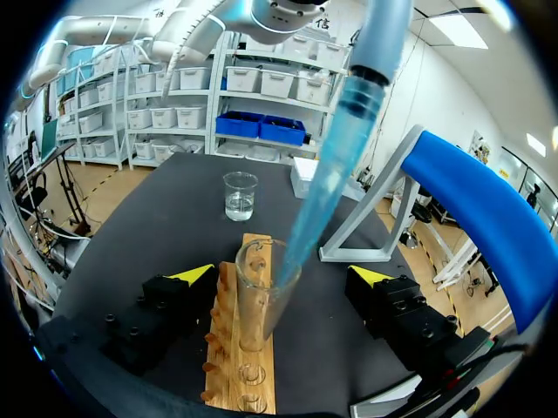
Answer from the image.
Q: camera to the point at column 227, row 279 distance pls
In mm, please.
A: 236 mm
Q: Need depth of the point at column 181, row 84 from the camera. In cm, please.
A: 133.7 cm
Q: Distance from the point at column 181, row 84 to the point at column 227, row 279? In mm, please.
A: 1924 mm
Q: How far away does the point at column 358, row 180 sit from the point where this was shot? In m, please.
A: 2.507 m
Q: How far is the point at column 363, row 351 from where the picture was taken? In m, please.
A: 0.180 m
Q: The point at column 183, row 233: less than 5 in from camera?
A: no
